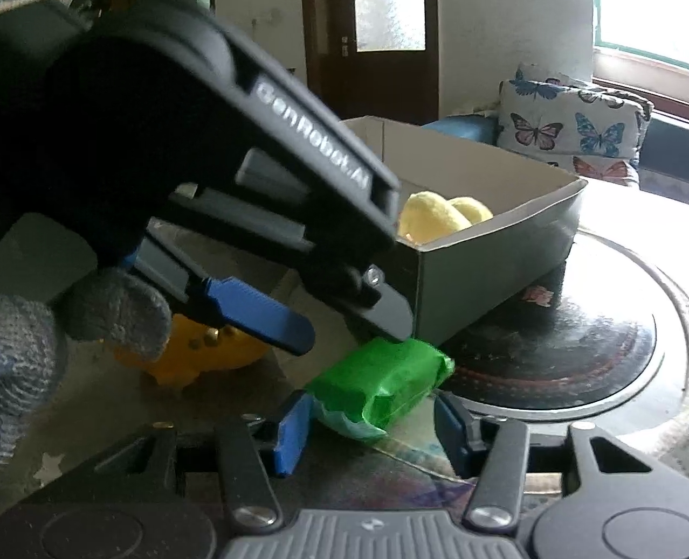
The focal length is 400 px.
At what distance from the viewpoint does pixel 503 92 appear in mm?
1439

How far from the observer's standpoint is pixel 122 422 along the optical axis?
0.184 m

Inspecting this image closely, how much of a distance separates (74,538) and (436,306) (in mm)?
186

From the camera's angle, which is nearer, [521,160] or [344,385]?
[344,385]

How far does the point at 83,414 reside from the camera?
188 mm

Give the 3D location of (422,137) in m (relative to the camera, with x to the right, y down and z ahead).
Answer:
(0.079, -0.149, 0.396)

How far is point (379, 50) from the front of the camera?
216.8 cm

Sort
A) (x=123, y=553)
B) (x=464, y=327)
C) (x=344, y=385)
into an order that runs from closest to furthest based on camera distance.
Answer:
(x=123, y=553) → (x=344, y=385) → (x=464, y=327)

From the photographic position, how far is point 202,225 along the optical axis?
0.101m

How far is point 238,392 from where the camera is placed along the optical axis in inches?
7.97

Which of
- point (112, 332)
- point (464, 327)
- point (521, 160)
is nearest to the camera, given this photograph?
point (112, 332)

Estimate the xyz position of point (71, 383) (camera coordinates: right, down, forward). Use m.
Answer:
(-0.178, 0.063, 0.210)

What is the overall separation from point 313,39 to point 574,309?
2455mm

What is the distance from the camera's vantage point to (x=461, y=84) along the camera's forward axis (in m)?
1.804

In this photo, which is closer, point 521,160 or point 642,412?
point 642,412

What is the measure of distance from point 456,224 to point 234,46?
7.10 inches

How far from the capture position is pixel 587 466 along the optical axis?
0.200 feet

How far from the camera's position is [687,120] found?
4.171 feet

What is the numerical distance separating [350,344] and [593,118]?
1.525 metres

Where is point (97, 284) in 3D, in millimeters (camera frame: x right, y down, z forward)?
(-62, 0, 87)

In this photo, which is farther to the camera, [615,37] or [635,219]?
[615,37]

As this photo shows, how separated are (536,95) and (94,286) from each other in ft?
5.488

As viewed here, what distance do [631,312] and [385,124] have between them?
322mm
